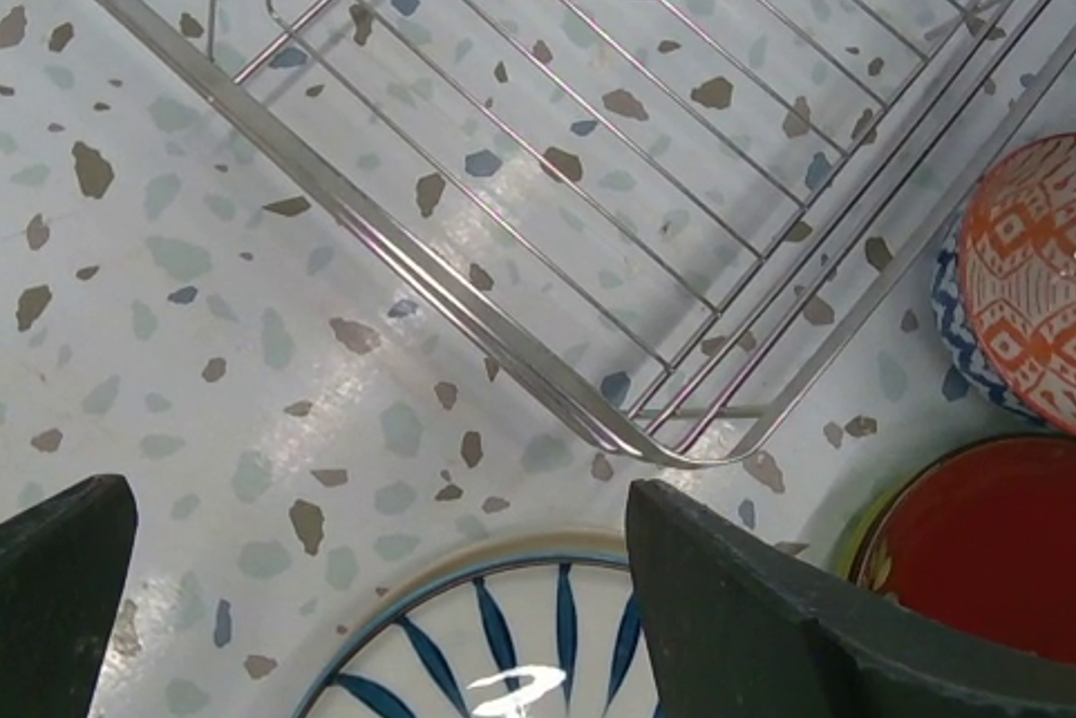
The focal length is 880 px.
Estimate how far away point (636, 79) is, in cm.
37.5
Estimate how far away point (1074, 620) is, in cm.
32.0
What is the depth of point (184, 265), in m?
0.34
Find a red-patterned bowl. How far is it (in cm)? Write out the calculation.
Pixel: (1045, 224)
Edges: (1043, 139), (1043, 417)
Apparent size = 417 - 139 = 278 px
True size: about 10.5 cm
Depth = focal length * true size / apparent size = 880 * 10.5 / 278 = 33.2 cm
